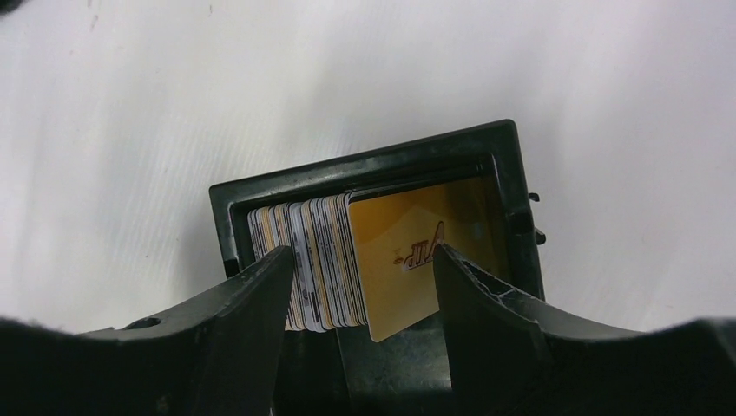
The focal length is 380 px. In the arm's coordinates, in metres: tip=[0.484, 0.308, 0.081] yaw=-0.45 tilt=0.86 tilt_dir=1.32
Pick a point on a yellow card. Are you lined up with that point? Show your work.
Yellow card: pixel (407, 221)
Going straight down, the gripper lands at: (362, 251)
Offset right in the picture ≈ 0.018 m
Offset up in the picture ≈ 0.013 m
Picture right, in the arm's axes = (cos(yaw), sin(yaw)) = (cos(-0.45), sin(-0.45)) = (0.900, -0.435)
Picture up, in the arm's axes = (-sin(yaw), cos(yaw)) = (0.435, 0.900)
Move = offset right × picture right + offset up × picture up = 0.018 × (0.900, -0.435) + 0.013 × (0.435, 0.900) = (0.022, 0.004) m
Target = tip + move = (0.484, 0.308) + (0.022, 0.004) = (0.506, 0.312) m
Length of the move = √(0.022² + 0.004²) = 0.022 m
Lined up (within 0.02 m)? 0.022 ≥ 0.02, so no
